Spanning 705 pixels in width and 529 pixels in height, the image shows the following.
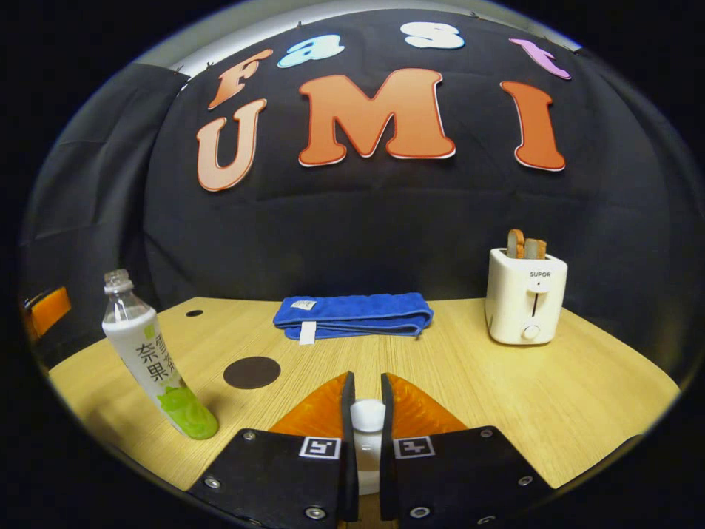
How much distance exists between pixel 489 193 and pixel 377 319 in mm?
417

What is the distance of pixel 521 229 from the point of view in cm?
47.5

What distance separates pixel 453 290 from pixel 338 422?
0.55 meters

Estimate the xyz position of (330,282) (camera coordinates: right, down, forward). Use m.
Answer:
(-0.059, 0.053, 0.626)

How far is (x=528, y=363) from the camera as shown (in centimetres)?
25.4

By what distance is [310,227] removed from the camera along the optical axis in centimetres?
59.3

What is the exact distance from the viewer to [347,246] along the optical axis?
58.9 cm

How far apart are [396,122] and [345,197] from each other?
24.9 cm

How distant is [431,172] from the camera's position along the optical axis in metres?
0.49

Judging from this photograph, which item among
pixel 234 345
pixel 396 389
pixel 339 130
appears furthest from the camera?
pixel 339 130

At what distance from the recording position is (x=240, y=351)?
381mm

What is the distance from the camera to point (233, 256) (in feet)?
2.18

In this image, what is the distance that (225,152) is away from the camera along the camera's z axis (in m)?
0.57

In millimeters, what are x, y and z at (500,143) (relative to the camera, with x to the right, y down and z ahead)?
(349, -334, 419)

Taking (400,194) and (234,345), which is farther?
(400,194)

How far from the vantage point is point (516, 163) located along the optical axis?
0.42 metres

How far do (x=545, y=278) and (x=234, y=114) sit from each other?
2.991 ft

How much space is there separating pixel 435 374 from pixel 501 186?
0.49 meters

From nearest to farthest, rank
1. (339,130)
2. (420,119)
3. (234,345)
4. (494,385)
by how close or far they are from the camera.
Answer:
(494,385) < (234,345) < (420,119) < (339,130)

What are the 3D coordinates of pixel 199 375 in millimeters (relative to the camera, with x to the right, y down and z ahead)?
(-253, 201, 287)

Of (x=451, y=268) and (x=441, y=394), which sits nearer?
(x=441, y=394)

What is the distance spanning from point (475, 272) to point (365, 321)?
0.31m

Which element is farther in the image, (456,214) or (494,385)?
(456,214)
